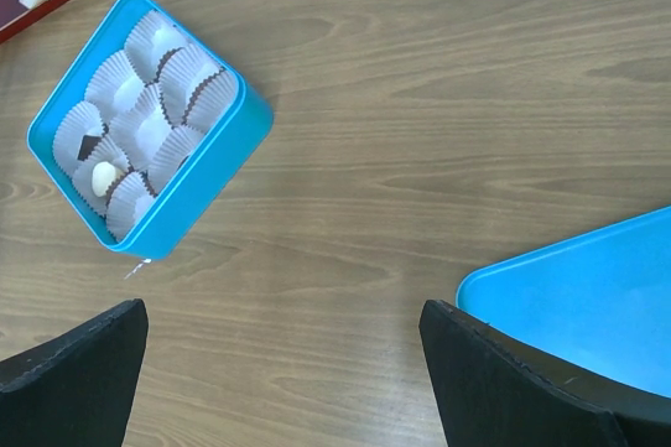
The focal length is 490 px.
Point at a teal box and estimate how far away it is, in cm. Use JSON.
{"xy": [207, 167], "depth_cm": 39.3}
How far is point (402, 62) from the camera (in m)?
0.367
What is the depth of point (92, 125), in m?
0.479
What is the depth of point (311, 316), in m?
0.373
